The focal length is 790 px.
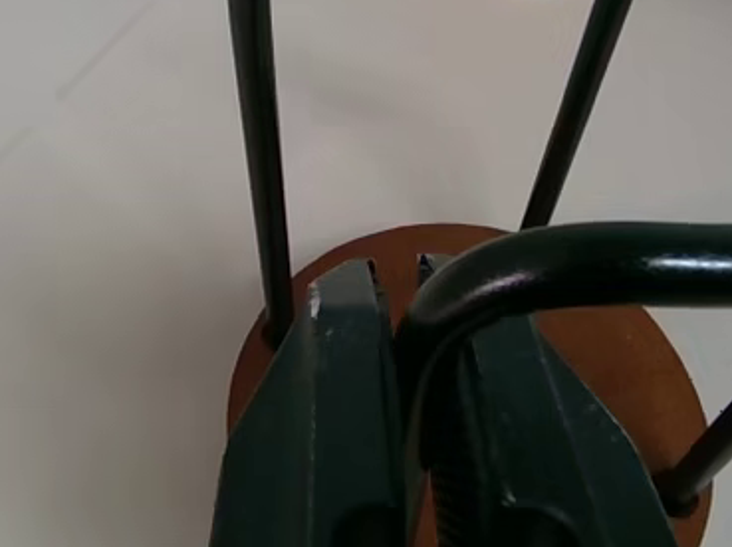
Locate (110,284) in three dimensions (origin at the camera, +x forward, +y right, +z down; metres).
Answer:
(0.220, -0.073, 0.003)

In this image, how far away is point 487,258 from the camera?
68mm

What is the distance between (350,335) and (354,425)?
0.037ft

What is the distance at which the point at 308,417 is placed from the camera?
0.065 metres

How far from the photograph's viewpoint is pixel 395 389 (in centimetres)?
6.8

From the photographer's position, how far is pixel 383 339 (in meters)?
0.073

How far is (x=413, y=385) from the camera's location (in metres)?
0.075

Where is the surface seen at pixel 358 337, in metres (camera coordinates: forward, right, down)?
(0.073, -0.001, 0.006)

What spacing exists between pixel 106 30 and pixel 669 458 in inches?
9.42

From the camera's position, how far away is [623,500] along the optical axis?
0.207ft

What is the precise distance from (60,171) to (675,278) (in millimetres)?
222

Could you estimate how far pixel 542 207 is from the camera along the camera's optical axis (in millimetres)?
183

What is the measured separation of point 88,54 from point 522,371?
252 millimetres

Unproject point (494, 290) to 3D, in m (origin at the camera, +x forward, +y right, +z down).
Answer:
(0.067, 0.011, 0.001)

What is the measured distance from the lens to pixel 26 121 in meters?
0.256

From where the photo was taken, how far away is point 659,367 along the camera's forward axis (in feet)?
0.513
